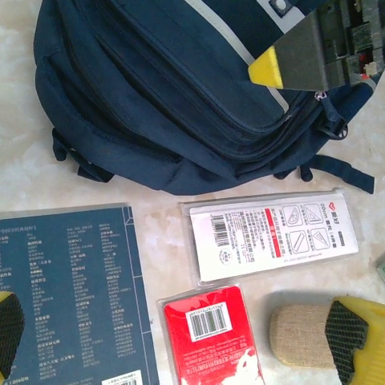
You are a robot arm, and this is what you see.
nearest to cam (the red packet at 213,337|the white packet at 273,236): The red packet
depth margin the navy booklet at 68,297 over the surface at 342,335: 6.8 inches
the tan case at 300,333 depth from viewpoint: 12.8 inches
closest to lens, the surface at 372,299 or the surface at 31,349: The surface at 31,349
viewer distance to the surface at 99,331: 10.4 inches
